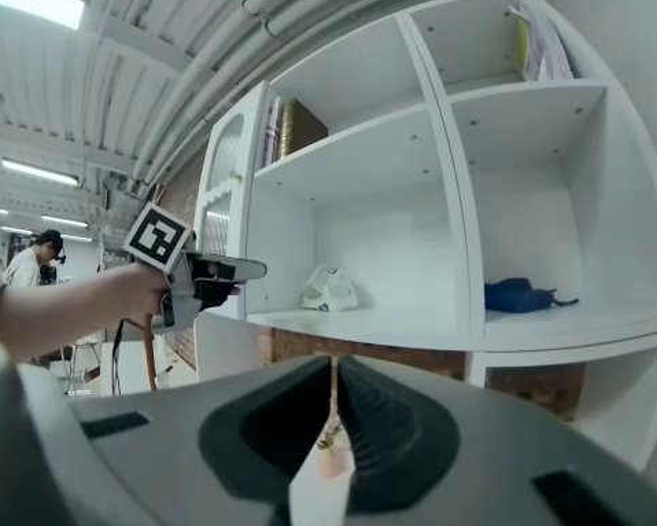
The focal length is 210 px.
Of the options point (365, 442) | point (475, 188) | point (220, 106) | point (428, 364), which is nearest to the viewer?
point (365, 442)

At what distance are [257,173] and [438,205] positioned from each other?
0.425m

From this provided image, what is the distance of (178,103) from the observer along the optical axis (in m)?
1.037

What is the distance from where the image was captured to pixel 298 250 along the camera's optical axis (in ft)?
1.857

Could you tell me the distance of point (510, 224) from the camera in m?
0.338

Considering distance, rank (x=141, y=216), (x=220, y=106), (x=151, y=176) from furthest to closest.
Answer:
(x=151, y=176)
(x=220, y=106)
(x=141, y=216)

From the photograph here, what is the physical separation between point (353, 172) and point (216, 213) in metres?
0.377

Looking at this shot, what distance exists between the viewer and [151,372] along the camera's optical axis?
620 mm

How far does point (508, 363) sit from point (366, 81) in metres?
0.687

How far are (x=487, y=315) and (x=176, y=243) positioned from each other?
410 mm

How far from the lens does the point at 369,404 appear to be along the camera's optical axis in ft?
0.258

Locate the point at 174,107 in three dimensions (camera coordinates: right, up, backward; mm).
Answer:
(-1111, 1099, -1060)

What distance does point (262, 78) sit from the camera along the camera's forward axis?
1.013 meters

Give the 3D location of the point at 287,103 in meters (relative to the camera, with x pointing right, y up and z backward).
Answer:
(-0.110, 0.419, -0.457)

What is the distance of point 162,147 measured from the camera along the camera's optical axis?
1.454 m

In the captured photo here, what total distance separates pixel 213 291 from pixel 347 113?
653 millimetres

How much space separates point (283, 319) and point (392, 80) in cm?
66.9

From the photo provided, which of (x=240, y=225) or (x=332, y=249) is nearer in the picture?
(x=240, y=225)

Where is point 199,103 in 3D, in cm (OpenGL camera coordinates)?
(-88.9, 107.8, -105.9)

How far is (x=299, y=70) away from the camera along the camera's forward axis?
427mm

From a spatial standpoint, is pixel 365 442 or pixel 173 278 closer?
pixel 365 442

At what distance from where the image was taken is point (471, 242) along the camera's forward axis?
202 millimetres

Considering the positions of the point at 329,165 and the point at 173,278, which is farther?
the point at 329,165
